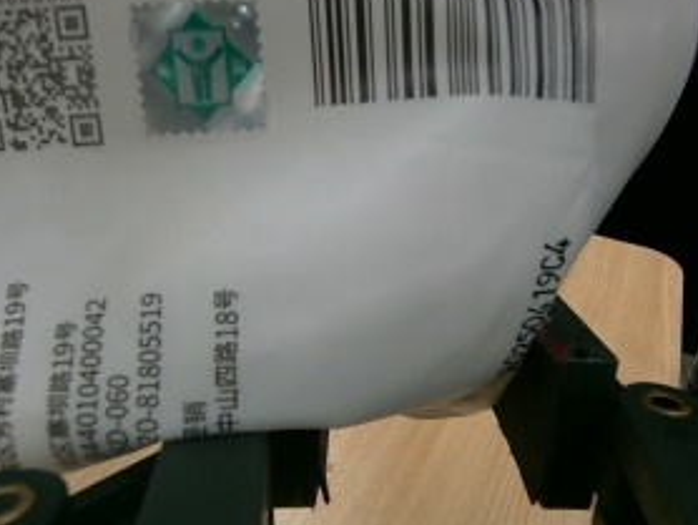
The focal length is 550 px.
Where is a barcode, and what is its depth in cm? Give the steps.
Position in the image: (413, 38)
Endpoints: (312, 43), (593, 43)
Apparent size = 593 − 312 = 281 px
True size ≈ 3.2 cm
Distance = focal length × true size ÷ apparent size = 550 × 3.2 ÷ 281 = 6.3 cm
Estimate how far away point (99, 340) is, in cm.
6.2
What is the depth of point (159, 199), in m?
0.064
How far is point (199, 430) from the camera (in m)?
0.063
